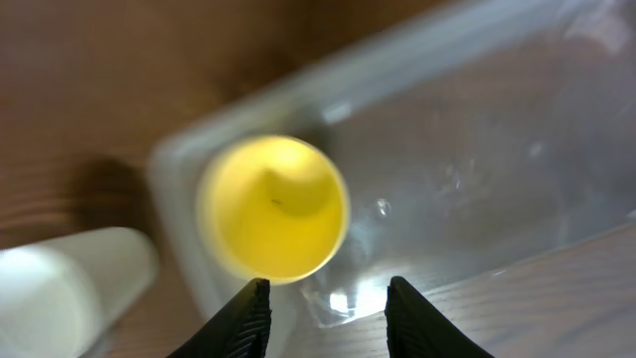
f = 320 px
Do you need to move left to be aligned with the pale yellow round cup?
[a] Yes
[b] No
[a]
